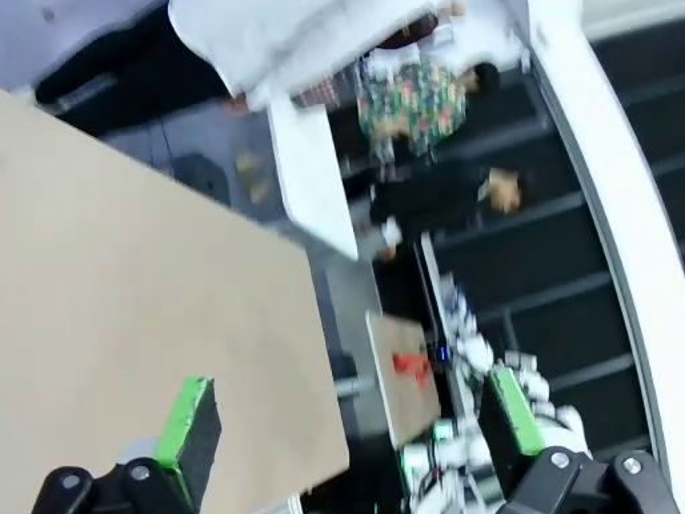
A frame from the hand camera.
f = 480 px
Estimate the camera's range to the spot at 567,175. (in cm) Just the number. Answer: 443.1
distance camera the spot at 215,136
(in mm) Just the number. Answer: 2753
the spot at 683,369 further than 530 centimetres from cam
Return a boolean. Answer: false
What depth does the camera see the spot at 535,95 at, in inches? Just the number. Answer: 180.9
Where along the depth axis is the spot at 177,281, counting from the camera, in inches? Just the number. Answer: 30.1
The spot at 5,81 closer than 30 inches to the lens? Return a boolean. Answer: false
